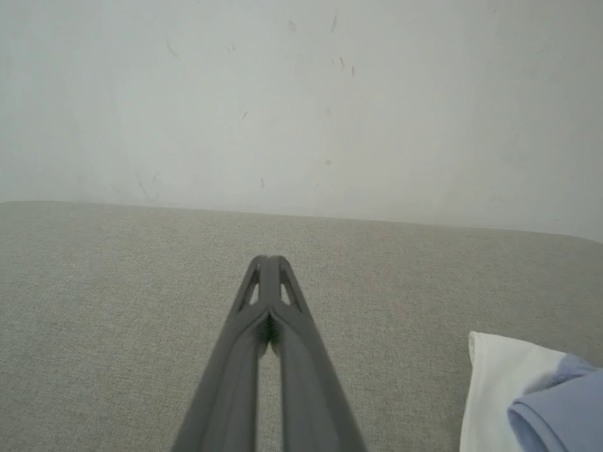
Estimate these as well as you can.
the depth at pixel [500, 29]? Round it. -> The z-distance from the camera to pixel [500, 29] is 45 centimetres.
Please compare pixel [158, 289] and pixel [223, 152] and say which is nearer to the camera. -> Of pixel [158, 289] and pixel [223, 152], the camera is closer to pixel [158, 289].
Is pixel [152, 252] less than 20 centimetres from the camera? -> No
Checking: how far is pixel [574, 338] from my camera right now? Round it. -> The range from the camera to pixel [574, 338] is 29 centimetres.
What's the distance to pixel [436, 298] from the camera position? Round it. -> The depth of pixel [436, 298] is 32 centimetres.
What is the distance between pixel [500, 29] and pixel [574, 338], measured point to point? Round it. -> Going straight from pixel [500, 29] to pixel [574, 338] covers 41 centimetres.
